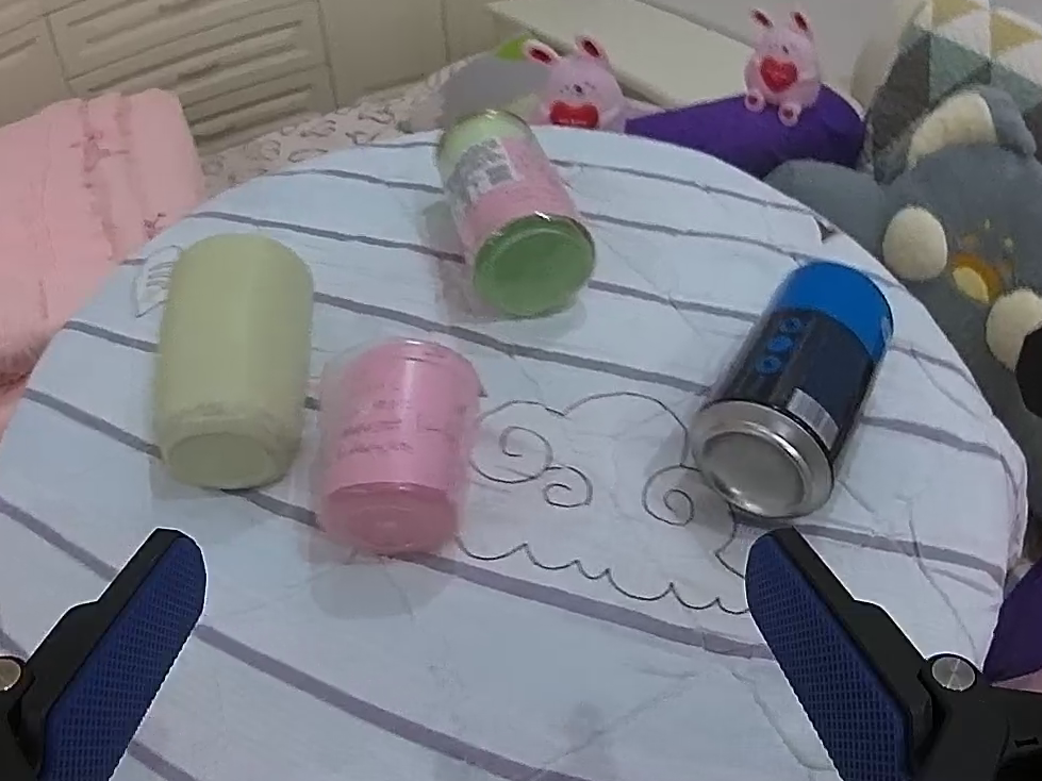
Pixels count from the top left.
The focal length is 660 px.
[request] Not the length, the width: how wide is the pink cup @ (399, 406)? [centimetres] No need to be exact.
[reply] 6 centimetres
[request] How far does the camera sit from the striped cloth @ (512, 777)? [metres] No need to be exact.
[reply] 0.19 metres
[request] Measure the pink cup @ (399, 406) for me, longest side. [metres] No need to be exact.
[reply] 0.08 metres
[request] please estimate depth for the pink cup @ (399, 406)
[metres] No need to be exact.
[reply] 0.24 metres
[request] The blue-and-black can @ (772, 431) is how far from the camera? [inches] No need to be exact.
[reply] 9 inches
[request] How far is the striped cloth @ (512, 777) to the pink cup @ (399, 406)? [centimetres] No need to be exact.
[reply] 14 centimetres
